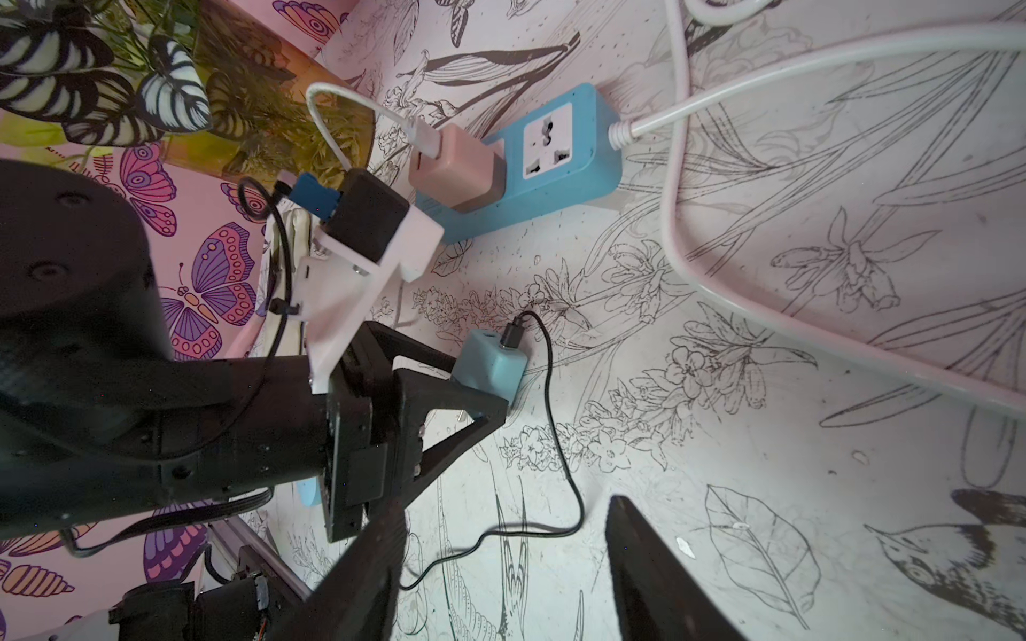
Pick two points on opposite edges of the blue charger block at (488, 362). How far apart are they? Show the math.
Physical span ≈ 4.3 cm
Endpoints: (461, 351), (521, 375)
Span in the image = √((521 - 461)² + (375 - 351)²) = 65 px
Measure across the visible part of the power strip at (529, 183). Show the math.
Physical span ≈ 5.9 cm
Endpoints: (500, 130), (546, 213)
Span in the image = √((546 - 500)² + (213 - 130)²) = 95 px
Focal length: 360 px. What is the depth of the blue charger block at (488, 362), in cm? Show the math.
Depth = focal length · physical span / span in the image = 360 · 4.3 / 65 = 23.8 cm
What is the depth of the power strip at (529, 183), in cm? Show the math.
Depth = focal length · physical span / span in the image = 360 · 5.9 / 95 = 22.4 cm
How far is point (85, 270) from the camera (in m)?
0.097
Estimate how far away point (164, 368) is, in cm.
12.4
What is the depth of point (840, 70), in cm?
15.1
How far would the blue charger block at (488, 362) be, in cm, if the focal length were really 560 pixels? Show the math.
Depth = focal length · physical span / span in the image = 560 · 4.3 / 65 = 37.0 cm
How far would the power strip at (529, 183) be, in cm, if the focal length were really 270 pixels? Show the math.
Depth = focal length · physical span / span in the image = 270 · 5.9 / 95 = 16.8 cm
